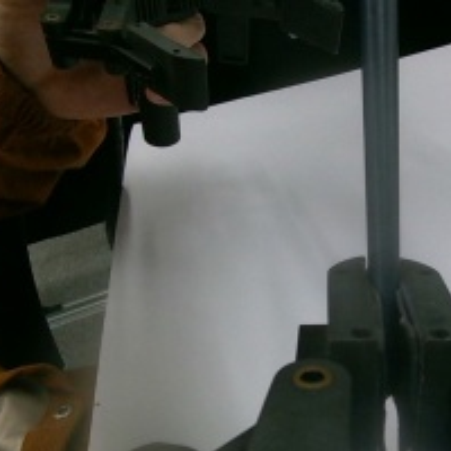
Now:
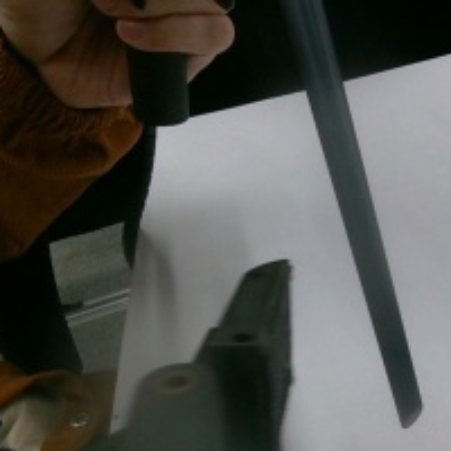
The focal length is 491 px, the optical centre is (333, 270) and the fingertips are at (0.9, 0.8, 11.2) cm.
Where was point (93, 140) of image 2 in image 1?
[68, 140]
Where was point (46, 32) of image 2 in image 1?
[30, 57]
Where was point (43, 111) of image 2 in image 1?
[32, 118]
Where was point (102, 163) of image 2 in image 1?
[75, 158]
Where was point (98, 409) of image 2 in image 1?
[79, 401]
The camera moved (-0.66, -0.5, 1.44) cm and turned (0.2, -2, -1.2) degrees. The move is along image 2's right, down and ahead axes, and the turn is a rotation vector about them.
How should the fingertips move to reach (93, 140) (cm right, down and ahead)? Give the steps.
Same point in image 1: (68, 140)
Lens distortion: small
Corrected for the turn = (68, 140) rotated by (-0.2, 2, 1.2) degrees = (93, 139)
Shift in y = 139 - 140 = -1 px, too small to triangulate
Depth by eye: about 24.2 cm
Right of the camera = (x - centre x) * depth / focal length = (93 - 333) * 24.2 / 491 = -11.8 cm
Down from the camera = (y - centre y) * depth / focal length = (140 - 270) * 24.2 / 491 = -6.4 cm
Offset = (right, down, depth) - fingertips = (-11.8, -6.4, 24.2) - (0.9, 0.8, 11.2) = (-12.7, -7.2, 13.0) cm
Between the fingers? no
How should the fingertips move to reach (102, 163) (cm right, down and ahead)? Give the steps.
Same point in image 1: (75, 158)
Lens distortion: small
Corrected for the turn = (75, 158) rotated by (-0.2, 2, 1.2) degrees = (99, 157)
Shift in y = 157 - 163 = -6 px, too small to triangulate
Depth by eye: about 24.9 cm
Right of the camera = (x - centre x) * depth / focal length = (102 - 333) * 24.9 / 491 = -11.7 cm
Down from the camera = (y - centre y) * depth / focal length = (163 - 270) * 24.9 / 491 = -5.4 cm
Offset = (right, down, depth) - fingertips = (-11.7, -5.4, 24.9) - (0.9, 0.8, 11.2) = (-12.6, -6.2, 13.7) cm
Between the fingers? no
